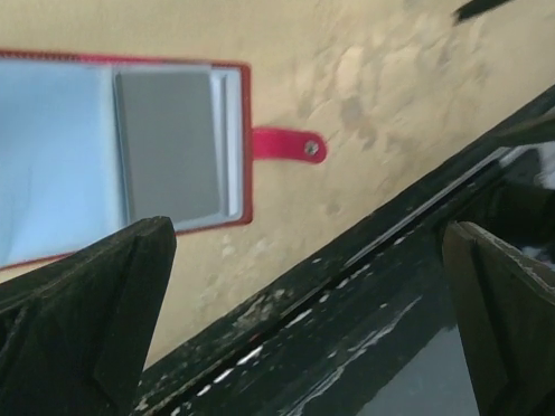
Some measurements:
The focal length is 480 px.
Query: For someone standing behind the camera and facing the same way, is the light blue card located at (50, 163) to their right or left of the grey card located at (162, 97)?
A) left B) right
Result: A
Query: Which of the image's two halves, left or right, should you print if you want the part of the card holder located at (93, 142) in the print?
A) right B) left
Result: B
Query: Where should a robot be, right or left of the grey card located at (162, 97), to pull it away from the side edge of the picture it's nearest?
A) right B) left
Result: A
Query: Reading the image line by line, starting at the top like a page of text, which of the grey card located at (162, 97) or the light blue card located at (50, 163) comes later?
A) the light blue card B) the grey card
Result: A
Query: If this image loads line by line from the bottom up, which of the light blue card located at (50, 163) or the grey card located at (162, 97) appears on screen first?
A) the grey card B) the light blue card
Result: B
